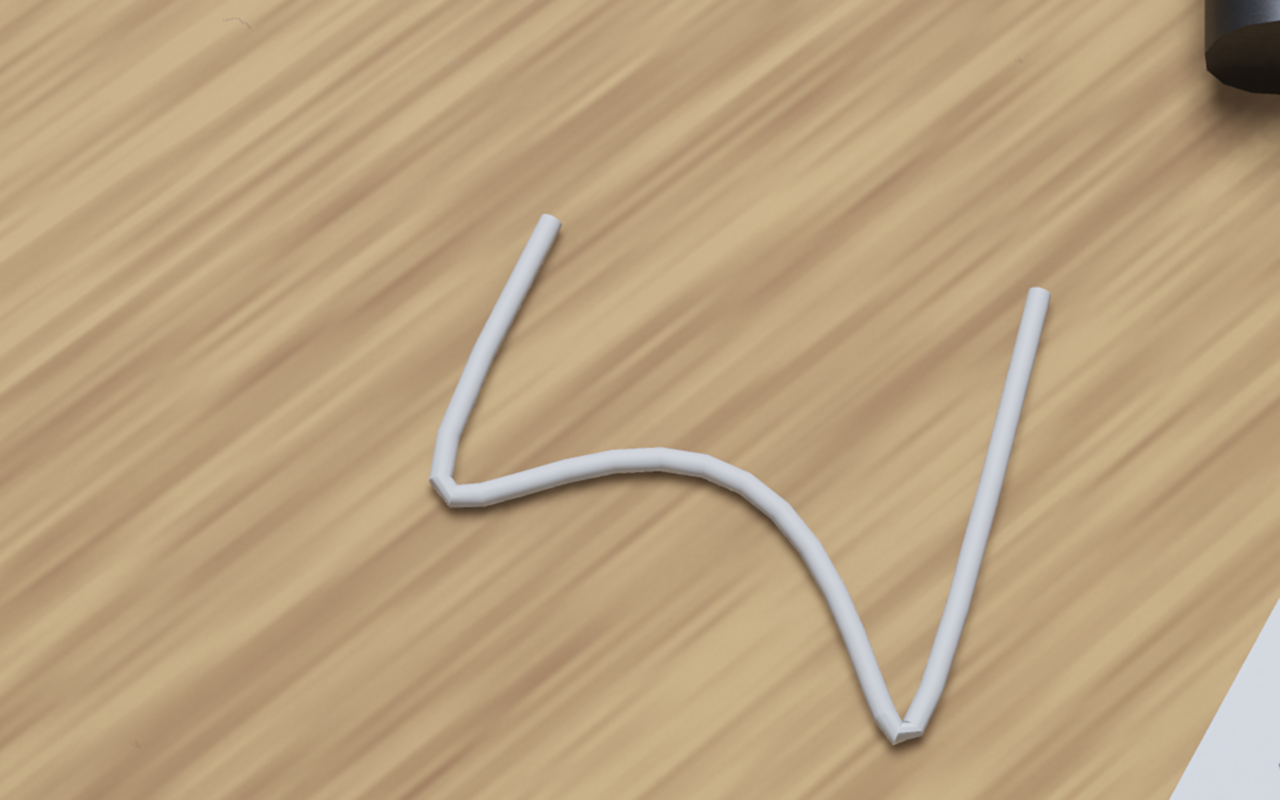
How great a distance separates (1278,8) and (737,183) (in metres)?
0.096

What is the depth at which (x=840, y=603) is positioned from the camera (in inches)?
20.40

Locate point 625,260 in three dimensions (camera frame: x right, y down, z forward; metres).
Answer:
(-0.002, -0.024, 0.545)

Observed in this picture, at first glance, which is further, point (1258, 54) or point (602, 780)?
point (1258, 54)

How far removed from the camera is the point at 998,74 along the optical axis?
22.04 inches

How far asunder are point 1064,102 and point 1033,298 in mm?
40

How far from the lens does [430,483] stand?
1.727ft

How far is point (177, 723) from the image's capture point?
1.680 feet

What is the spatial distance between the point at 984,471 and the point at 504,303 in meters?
0.085

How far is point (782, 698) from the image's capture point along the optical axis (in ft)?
1.693

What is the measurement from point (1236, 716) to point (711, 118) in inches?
5.36

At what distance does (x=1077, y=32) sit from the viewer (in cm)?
56.3

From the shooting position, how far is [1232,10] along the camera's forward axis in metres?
0.541

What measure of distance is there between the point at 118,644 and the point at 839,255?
0.452 feet

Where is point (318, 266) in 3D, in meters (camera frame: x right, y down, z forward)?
(-0.055, -0.023, 0.543)

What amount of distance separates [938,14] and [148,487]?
16.1 centimetres

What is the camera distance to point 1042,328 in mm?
539

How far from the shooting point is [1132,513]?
0.530m

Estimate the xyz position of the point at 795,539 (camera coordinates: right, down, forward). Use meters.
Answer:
(0.025, 0.023, 0.523)

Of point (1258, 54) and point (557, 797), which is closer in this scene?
point (557, 797)
